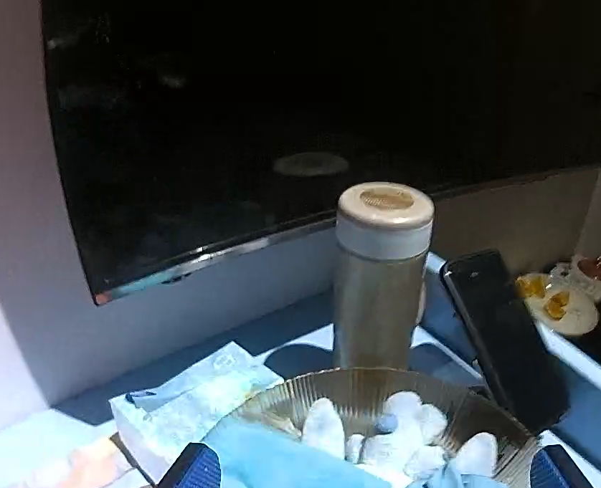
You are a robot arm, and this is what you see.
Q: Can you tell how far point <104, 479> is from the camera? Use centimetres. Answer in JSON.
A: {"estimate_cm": 31.3}
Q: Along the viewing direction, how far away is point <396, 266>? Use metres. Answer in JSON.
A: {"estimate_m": 0.302}
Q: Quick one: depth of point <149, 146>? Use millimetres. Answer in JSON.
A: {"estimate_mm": 255}
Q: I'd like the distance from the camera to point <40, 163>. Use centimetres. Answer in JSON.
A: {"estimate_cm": 30.7}
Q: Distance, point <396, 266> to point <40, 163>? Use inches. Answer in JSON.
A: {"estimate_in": 11.4}
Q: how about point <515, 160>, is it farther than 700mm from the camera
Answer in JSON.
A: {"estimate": false}
